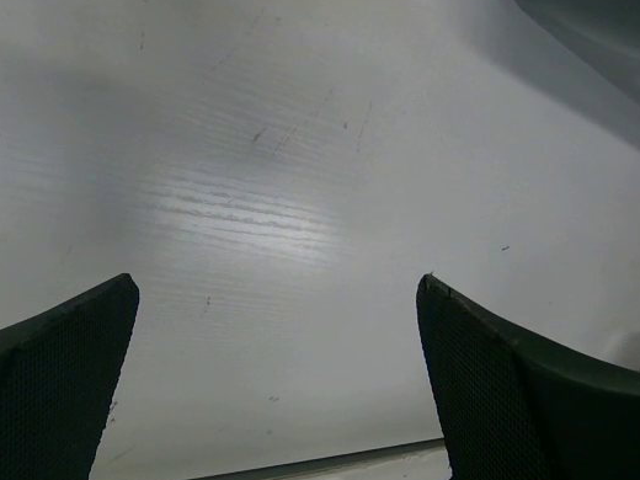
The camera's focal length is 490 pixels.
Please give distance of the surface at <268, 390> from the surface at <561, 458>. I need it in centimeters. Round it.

30cm

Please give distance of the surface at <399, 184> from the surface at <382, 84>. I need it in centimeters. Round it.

7cm

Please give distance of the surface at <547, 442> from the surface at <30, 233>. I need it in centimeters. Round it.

21cm

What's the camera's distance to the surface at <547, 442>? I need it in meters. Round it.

0.07m

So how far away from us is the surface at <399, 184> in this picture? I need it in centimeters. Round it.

30cm

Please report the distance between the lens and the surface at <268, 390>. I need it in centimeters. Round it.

35cm

